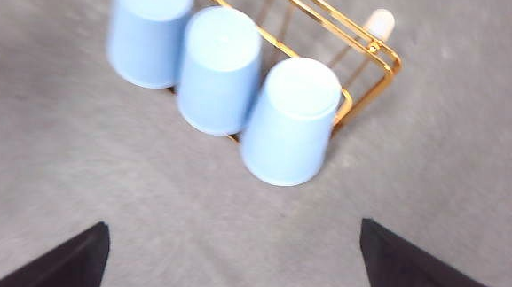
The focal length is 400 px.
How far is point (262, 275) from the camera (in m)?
0.399
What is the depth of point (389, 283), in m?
0.103
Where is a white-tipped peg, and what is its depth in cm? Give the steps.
Pixel: (381, 23)
Edge pixels: (370, 16), (392, 30)
Span in the image = √((392 - 370)² + (30 - 16)²) = 26 px
Actual span ≈ 2.1 cm
Distance = focal length · actual span / span in the image = 400 · 2.1 / 26 = 32.3 cm
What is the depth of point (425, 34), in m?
0.498
